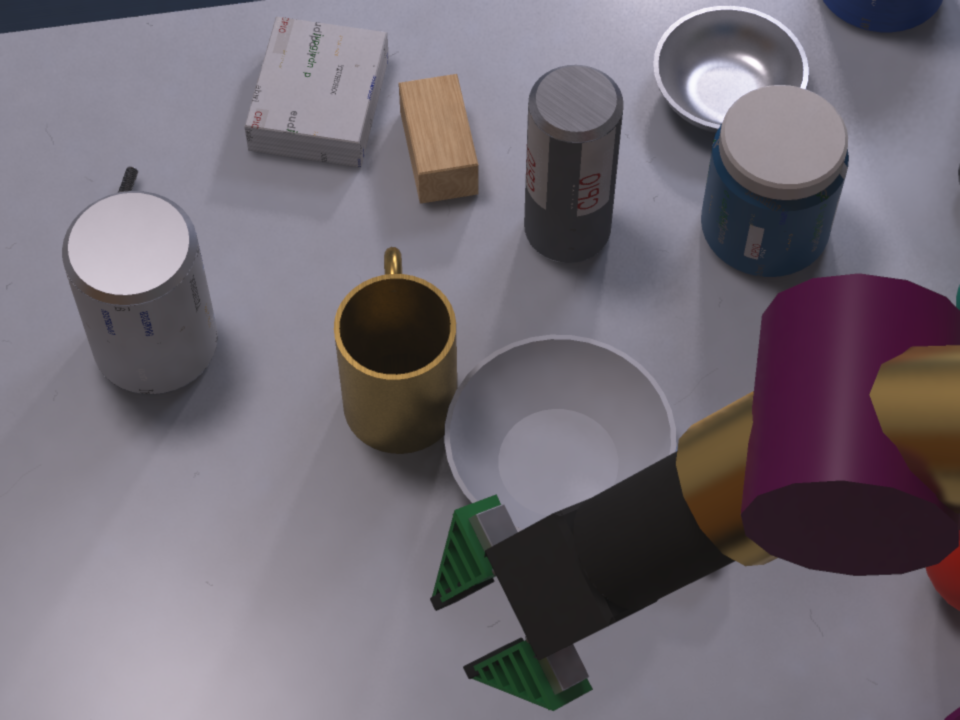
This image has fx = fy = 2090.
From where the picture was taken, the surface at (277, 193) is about 50.7 inches away.
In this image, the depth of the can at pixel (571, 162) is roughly 45.9 inches.
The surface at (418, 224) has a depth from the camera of 50.3 inches.
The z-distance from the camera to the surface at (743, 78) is 52.2 inches.
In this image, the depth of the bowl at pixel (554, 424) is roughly 47.4 inches.
